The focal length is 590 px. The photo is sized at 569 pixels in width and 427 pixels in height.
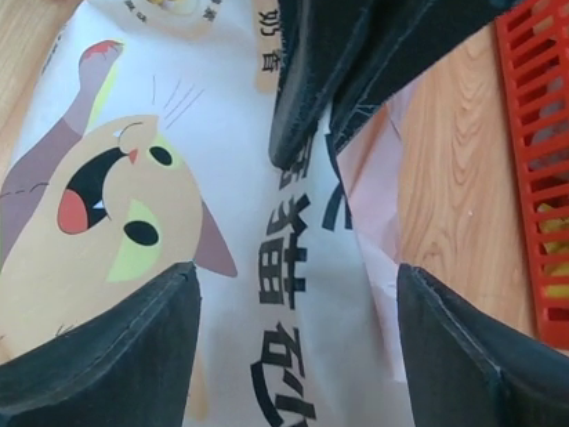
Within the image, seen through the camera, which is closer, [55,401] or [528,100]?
[55,401]

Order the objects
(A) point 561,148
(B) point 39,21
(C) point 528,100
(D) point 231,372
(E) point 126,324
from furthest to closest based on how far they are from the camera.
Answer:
(C) point 528,100 > (A) point 561,148 > (B) point 39,21 > (D) point 231,372 > (E) point 126,324

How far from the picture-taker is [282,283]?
0.142 m

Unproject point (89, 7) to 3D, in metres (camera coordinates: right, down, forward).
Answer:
(-0.067, -0.070, 0.204)

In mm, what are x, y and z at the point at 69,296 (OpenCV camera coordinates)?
(-66, 25, 184)

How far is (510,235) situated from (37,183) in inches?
12.60

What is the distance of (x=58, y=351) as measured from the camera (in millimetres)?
92

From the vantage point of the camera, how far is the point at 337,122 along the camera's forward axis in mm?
139

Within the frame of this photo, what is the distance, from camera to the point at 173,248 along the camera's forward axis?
17.6 centimetres

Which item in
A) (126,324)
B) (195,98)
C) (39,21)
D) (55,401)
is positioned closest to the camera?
(55,401)

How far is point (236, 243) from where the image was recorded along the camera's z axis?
0.555 ft

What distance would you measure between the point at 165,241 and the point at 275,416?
0.208 feet

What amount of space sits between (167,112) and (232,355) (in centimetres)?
7.9

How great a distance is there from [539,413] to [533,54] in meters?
0.390

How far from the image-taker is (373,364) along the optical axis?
0.432 ft

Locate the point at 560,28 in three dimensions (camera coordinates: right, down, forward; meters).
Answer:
(0.178, -0.119, 0.374)

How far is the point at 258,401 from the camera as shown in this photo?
0.146 meters

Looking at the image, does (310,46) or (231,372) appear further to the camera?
(231,372)

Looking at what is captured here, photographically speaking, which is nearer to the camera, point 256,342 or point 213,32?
point 256,342

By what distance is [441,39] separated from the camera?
0.382 feet

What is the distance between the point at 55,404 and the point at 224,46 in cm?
14.0

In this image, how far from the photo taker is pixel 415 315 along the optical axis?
13.0 centimetres

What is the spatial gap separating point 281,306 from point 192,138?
0.215 ft
